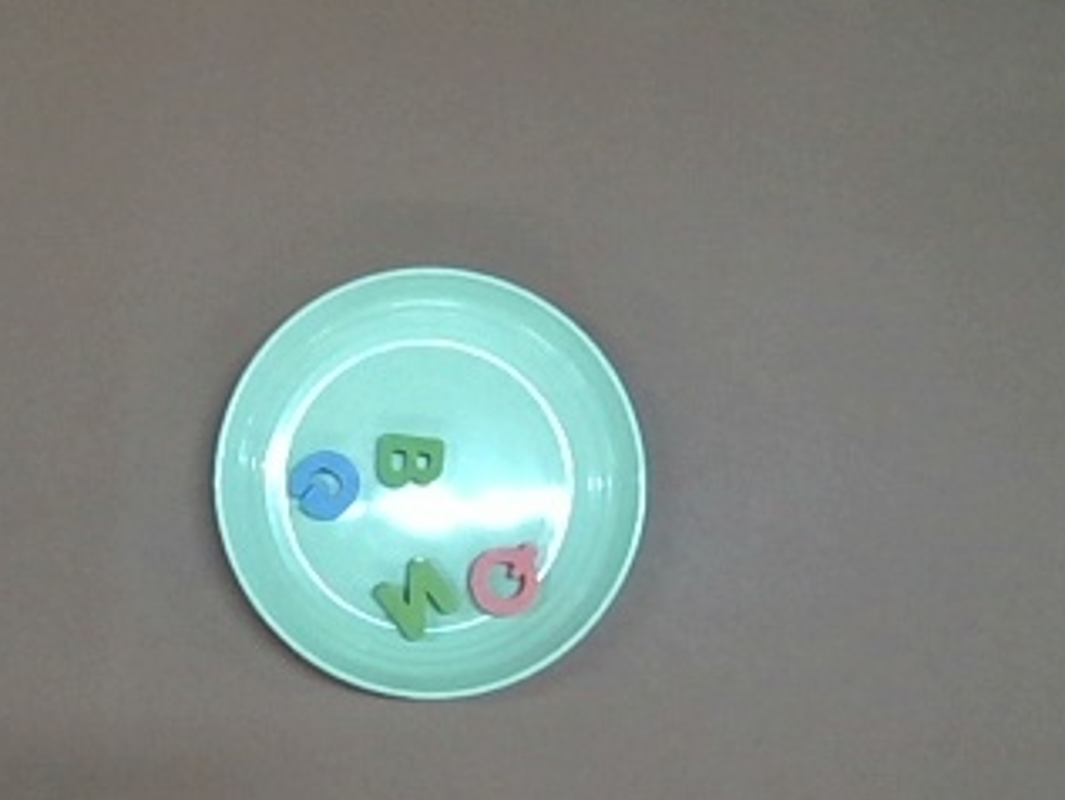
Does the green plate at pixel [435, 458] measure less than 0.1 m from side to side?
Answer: no
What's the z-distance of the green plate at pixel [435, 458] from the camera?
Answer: 0.615 m
